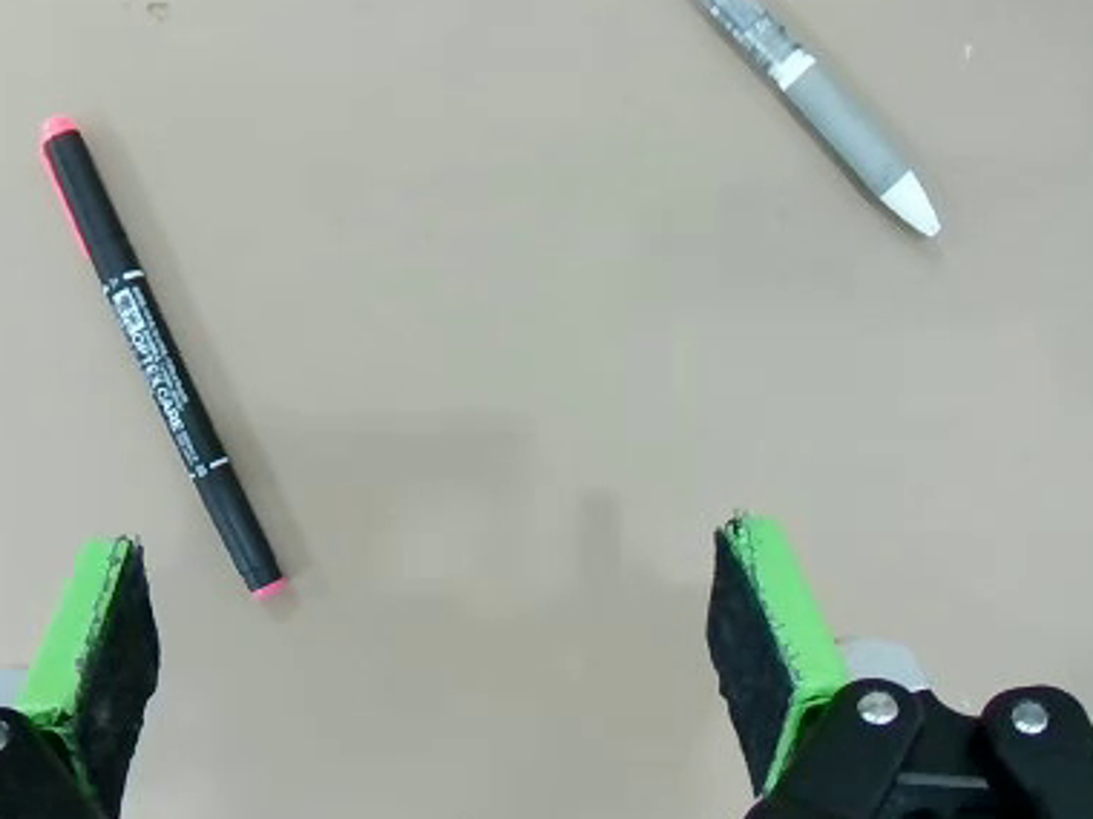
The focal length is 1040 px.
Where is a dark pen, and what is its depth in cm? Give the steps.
Position in the image: (67, 156)
Opposite edges: (49, 119), (268, 597)
Size in pixels = √((268 − 49)² + (597 − 119)²) = 526 px
True size ≈ 13.3 cm
Depth = focal length × true size ÷ size in pixels = 1040 × 13.3 ÷ 526 = 26.3 cm
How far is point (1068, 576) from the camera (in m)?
0.217
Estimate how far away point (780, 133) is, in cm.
24.0
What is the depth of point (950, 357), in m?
0.228
